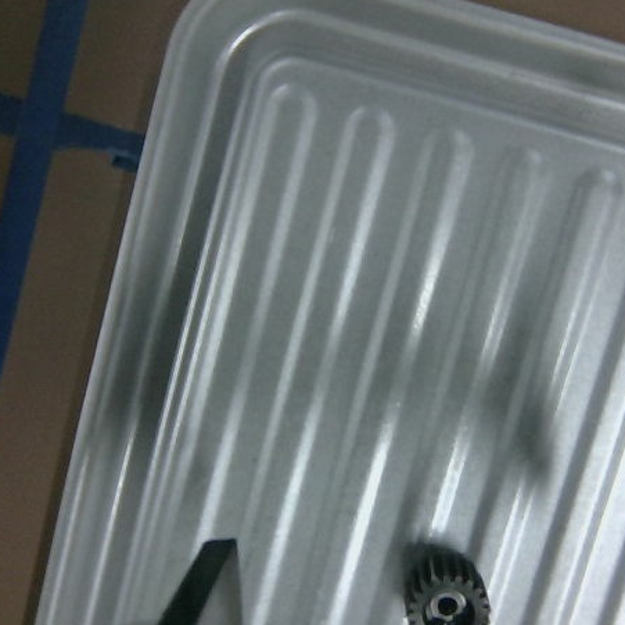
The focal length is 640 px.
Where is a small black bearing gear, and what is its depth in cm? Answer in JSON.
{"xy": [445, 595], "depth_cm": 16.7}
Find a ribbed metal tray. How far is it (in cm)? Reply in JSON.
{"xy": [467, 283], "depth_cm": 16.6}
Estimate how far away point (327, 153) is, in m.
0.163
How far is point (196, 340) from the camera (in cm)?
16.7
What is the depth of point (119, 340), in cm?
16.6
